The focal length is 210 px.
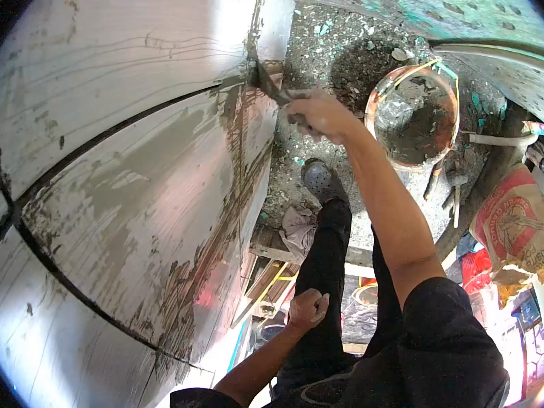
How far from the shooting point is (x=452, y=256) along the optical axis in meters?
0.69

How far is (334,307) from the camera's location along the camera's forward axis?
1.622 feet

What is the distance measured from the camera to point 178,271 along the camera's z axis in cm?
24.4

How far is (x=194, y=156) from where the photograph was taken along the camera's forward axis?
23.6 cm

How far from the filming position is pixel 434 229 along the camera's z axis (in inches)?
30.70

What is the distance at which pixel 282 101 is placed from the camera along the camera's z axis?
1.015 feet

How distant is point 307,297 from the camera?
1.428ft

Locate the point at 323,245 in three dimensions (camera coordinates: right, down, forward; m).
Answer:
(0.163, 0.132, 0.645)

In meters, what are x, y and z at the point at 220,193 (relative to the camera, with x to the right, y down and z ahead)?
(-0.088, -0.018, 0.352)

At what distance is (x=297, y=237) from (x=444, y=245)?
2.427 feet

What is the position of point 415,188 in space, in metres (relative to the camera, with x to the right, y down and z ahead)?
(0.580, -0.064, 0.705)

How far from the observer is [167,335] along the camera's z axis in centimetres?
22.0

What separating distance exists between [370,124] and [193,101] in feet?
1.35

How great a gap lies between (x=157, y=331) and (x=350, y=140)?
0.36 m

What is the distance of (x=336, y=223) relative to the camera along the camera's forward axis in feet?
2.25
